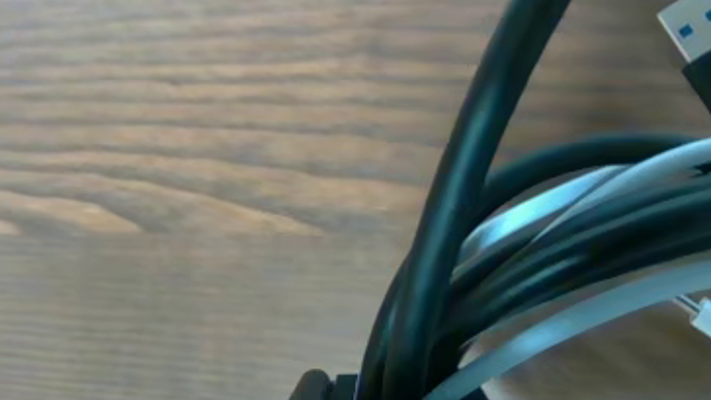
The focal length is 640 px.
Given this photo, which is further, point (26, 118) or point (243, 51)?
point (26, 118)

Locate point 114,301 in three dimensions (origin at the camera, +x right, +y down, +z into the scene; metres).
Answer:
(-0.094, 0.040, 0.255)

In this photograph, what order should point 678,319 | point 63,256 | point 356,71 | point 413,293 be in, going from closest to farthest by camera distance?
point 413,293
point 678,319
point 356,71
point 63,256

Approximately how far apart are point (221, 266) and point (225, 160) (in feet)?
0.137

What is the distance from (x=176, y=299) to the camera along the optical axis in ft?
0.809

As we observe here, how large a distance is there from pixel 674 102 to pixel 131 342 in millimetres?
215

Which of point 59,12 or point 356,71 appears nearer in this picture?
point 356,71

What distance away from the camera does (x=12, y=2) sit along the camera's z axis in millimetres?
313

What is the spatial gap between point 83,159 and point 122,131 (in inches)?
0.83

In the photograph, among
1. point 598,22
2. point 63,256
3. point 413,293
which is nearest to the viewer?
point 413,293

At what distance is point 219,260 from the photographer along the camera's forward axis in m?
0.245

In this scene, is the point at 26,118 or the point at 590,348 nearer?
the point at 590,348

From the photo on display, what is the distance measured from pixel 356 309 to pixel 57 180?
0.481 ft

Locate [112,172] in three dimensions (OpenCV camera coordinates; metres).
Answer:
(-0.101, -0.012, 0.270)

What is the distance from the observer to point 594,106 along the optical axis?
21.2cm

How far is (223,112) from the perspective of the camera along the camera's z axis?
25.9cm

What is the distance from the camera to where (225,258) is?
0.244 meters

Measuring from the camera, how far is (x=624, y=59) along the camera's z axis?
0.696 feet

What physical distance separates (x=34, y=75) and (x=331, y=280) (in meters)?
0.176

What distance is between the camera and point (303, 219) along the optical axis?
23.7 cm

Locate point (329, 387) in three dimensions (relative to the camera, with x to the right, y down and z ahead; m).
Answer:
(-0.003, 0.025, 0.086)

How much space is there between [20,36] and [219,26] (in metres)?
0.107

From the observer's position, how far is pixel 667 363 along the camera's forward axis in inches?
7.41
